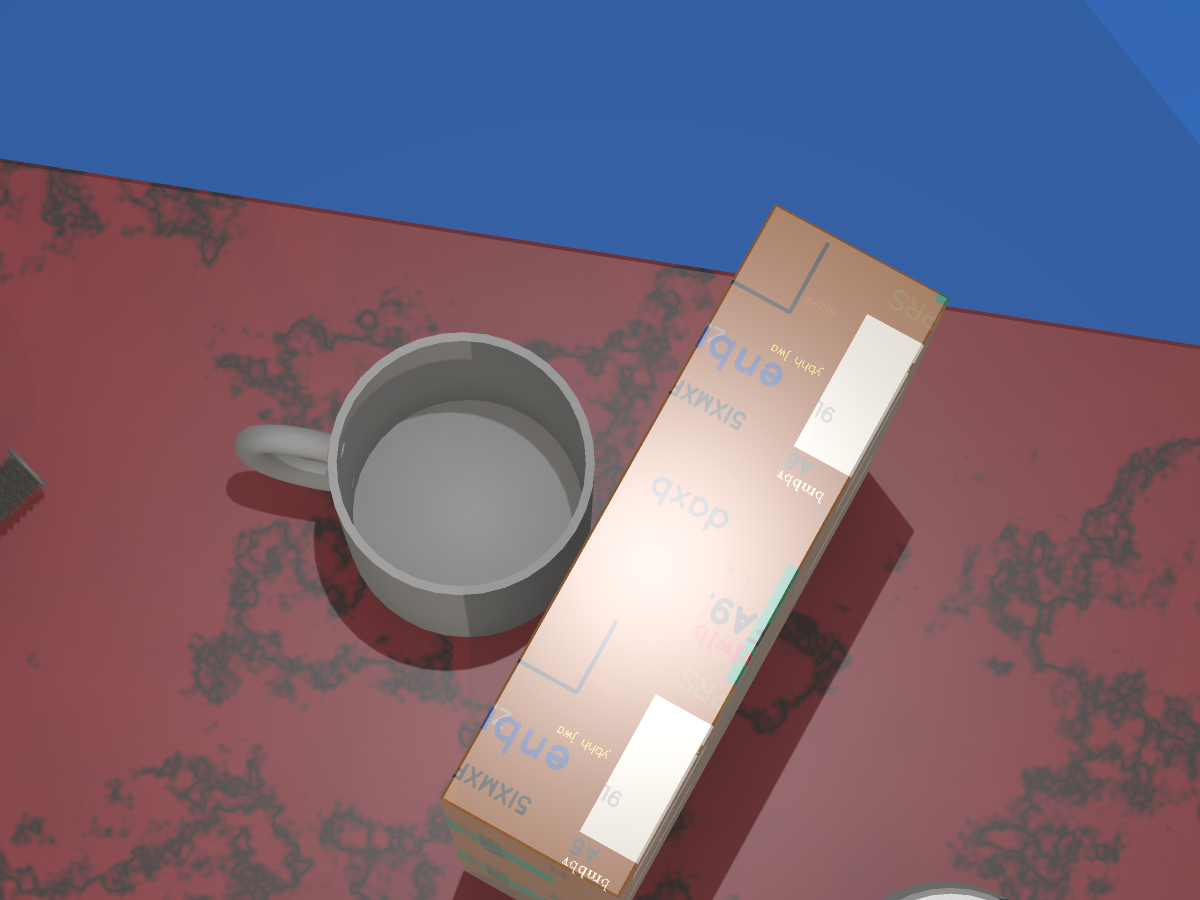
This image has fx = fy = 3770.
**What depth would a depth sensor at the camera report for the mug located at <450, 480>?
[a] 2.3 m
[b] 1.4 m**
b

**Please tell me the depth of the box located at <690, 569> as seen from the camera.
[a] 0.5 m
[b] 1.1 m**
b

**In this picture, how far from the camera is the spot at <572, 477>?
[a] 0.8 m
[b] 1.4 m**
b

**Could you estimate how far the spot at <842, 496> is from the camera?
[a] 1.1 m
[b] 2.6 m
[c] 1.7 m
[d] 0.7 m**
a

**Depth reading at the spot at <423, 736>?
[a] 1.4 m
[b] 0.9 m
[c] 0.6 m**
a

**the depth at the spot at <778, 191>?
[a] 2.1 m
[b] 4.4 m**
a

